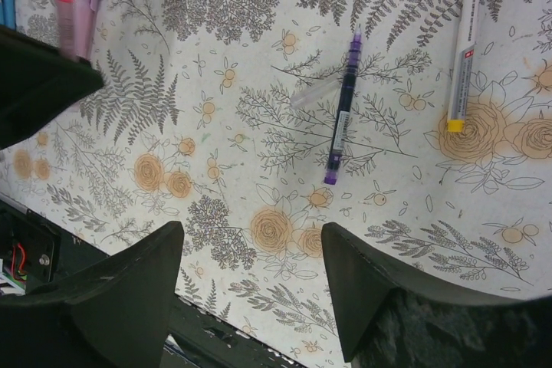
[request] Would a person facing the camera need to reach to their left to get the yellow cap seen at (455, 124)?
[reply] Yes
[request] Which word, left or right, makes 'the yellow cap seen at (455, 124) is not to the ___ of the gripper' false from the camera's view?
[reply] Right
